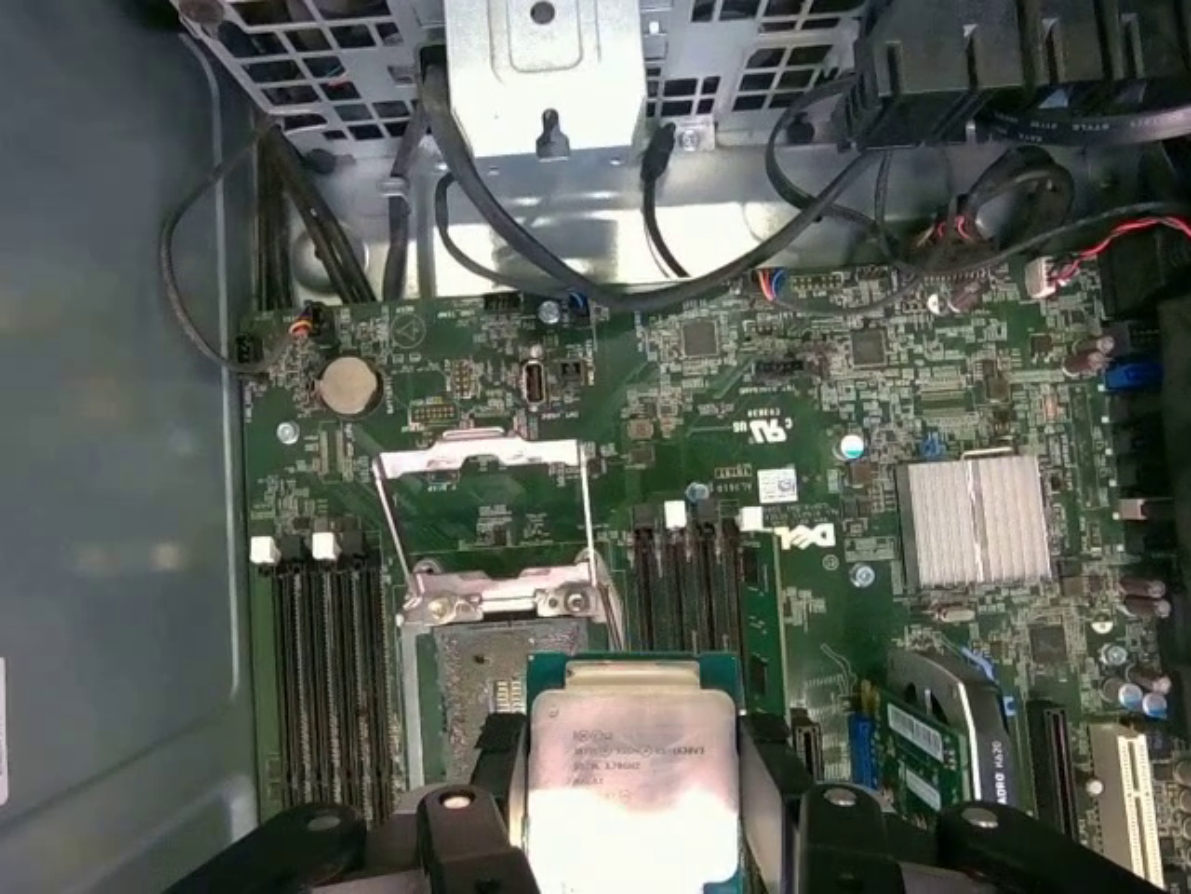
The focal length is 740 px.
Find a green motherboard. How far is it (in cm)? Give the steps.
Location: (747, 429)
Edge pixels: (253, 578), (1124, 533)
Size in pixels = √((1124 − 253)² + (578 − 533)²) = 872 px
Actual size ≈ 30.0 cm
Distance = focal length × actual size / size in pixels = 740 × 30.0 / 872 = 25.5 cm
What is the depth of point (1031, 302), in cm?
25.7
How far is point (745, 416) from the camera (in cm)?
25.6
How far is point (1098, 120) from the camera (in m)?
0.177
